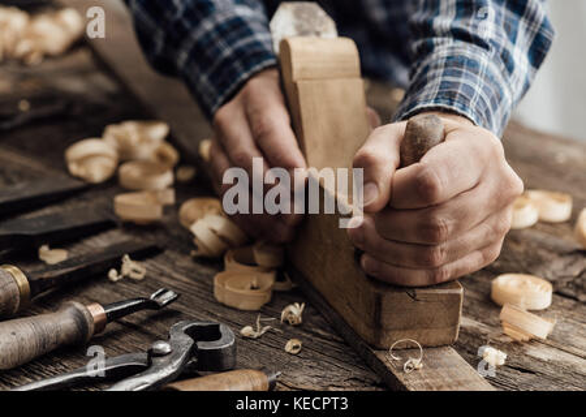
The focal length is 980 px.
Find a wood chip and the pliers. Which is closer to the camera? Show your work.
Wood chip: at (137, 138), depth ≈ 98.8 cm
Pliers: at (156, 360), depth ≈ 61.6 cm
Compare the depths: 61.6 < 98.8
Answer: pliers
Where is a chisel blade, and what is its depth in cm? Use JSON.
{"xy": [87, 265], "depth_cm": 73.0}
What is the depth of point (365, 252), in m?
0.664
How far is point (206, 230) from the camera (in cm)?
78.7
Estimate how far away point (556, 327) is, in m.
0.706
